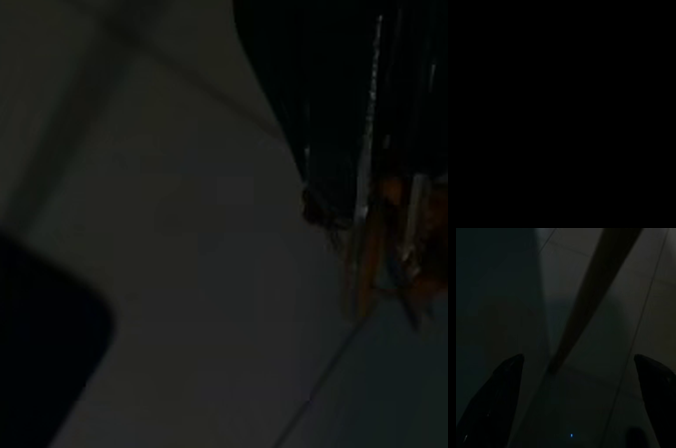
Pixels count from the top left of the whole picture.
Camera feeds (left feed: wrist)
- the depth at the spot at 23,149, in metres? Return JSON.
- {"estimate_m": 0.705}
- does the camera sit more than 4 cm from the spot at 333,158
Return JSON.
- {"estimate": true}
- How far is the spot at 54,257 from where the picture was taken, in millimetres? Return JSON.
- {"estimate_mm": 719}
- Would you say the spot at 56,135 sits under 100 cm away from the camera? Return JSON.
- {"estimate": true}
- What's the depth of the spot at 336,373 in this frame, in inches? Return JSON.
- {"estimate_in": 27.6}
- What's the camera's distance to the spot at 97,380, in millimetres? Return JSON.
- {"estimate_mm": 739}
